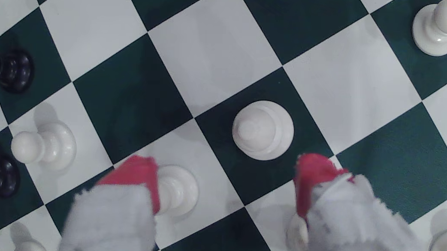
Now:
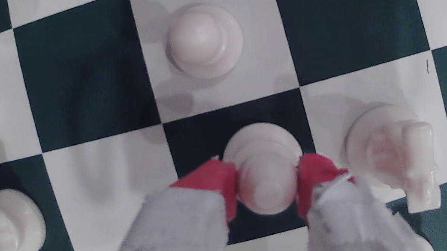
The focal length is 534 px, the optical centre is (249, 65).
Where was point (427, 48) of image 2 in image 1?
[331, 153]
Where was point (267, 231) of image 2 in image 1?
out of view
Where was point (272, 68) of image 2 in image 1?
[222, 197]
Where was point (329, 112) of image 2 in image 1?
[270, 217]
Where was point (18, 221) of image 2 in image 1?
out of view
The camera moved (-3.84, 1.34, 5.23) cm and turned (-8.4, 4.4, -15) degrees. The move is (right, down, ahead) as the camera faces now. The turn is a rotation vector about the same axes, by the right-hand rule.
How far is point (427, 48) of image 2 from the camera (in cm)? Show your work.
Same point in image 1: (331, 153)
Lens distortion: too large to triangulate
Estimated depth ≈ 13.6 cm
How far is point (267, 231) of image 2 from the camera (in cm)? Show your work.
Same point in image 1: out of view, so can't triangulate
Estimated depth ≈ 13.8 cm
